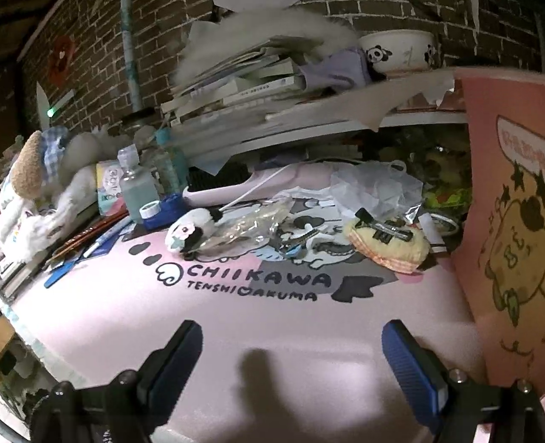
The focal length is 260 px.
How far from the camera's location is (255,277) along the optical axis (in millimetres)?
194

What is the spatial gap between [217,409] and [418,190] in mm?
247

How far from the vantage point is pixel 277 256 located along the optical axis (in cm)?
21.4

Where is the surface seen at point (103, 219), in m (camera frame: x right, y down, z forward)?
(-0.272, -0.012, 0.353)

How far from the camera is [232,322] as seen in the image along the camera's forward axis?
0.517ft

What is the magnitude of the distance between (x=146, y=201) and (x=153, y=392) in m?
0.299

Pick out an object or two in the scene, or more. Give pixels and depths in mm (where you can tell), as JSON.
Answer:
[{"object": "large pale plush", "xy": [38, 184]}, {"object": "small black-and-white plush", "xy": [189, 233], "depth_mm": 216}, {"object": "bottle", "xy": [136, 188], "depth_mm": 306}, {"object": "white plastic bag", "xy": [374, 188], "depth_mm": 249}, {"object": "pink mat", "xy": [251, 346], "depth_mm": 138}, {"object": "clear wrapper", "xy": [251, 227]}]

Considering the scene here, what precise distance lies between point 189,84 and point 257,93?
129mm

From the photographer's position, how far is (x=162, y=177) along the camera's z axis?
354 millimetres

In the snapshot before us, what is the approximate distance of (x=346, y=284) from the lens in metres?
0.169

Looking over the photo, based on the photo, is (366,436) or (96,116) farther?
(96,116)

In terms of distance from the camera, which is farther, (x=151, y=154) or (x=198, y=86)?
(x=151, y=154)

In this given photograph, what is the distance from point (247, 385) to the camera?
11.5cm

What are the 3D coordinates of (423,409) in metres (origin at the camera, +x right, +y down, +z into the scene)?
(0.048, 0.059, 0.056)

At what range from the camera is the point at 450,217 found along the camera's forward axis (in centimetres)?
20.9

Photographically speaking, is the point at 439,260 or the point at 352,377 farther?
the point at 439,260

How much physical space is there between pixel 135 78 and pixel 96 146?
0.416 meters

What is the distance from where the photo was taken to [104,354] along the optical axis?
0.467ft
